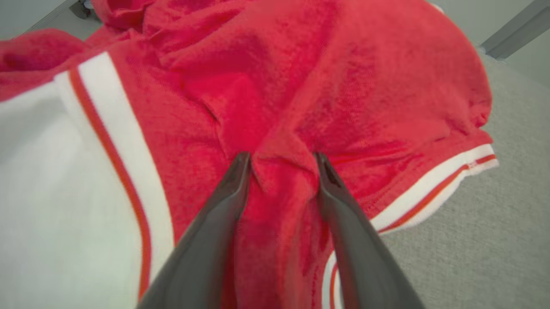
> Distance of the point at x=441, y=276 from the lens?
About 0.115 m.
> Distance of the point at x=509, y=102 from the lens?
About 0.186 m.
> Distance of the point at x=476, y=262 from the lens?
About 0.121 m.
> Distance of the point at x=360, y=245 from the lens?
About 0.063 m.
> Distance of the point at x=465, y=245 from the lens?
About 0.124 m.
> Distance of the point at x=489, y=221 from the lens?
About 0.132 m.
